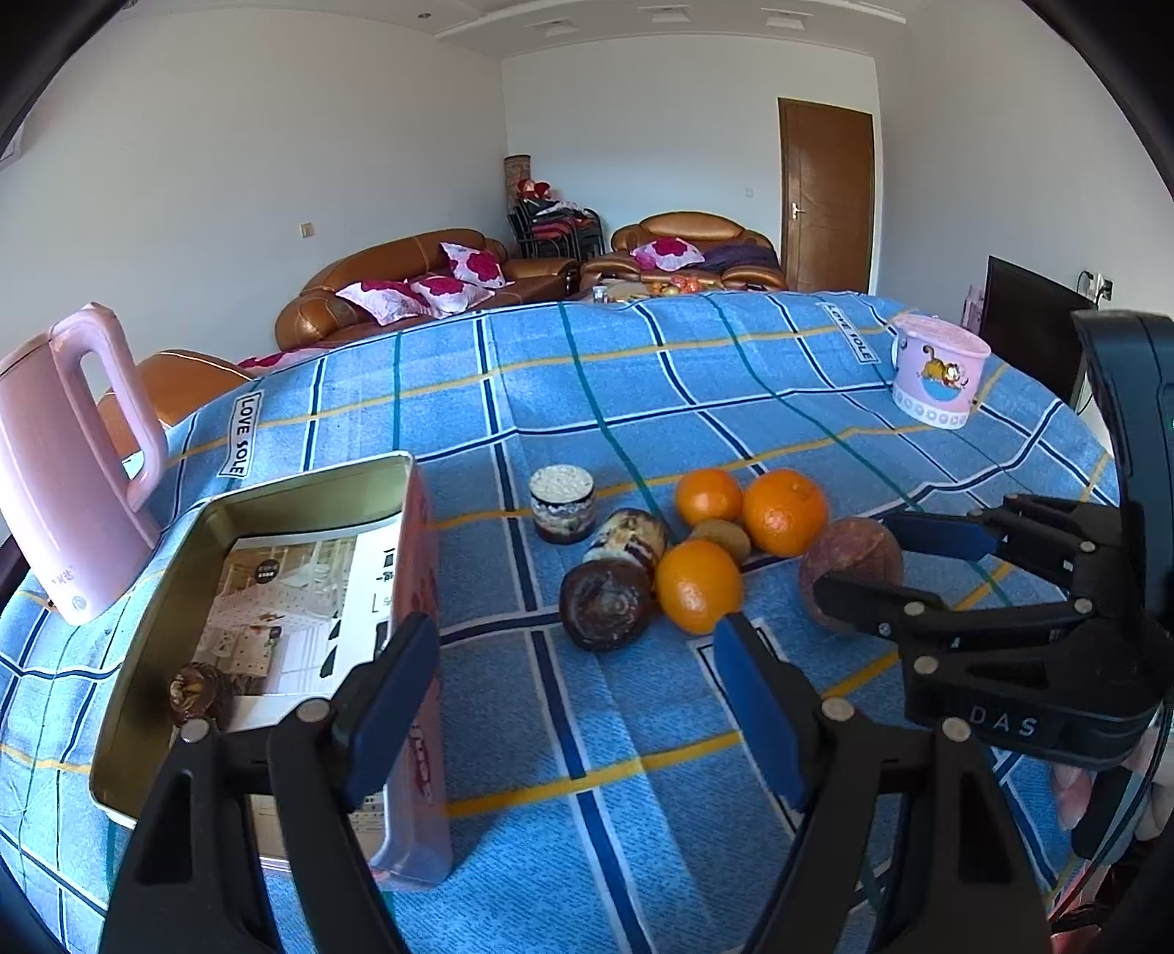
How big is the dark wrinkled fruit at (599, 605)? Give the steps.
Real span ≈ 3.7 cm
Edges: (559, 605), (653, 605)
Apparent span = 653 - 559 = 94 px
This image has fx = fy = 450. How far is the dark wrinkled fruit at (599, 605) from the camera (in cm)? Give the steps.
Depth = focal length · real span / apparent span = 450 · 3.7 / 94 = 17.7 cm
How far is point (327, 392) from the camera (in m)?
0.348
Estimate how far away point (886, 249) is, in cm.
280.8
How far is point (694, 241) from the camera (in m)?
3.128
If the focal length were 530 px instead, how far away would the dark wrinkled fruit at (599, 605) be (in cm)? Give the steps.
Depth = focal length · real span / apparent span = 530 · 3.7 / 94 = 20.9 cm
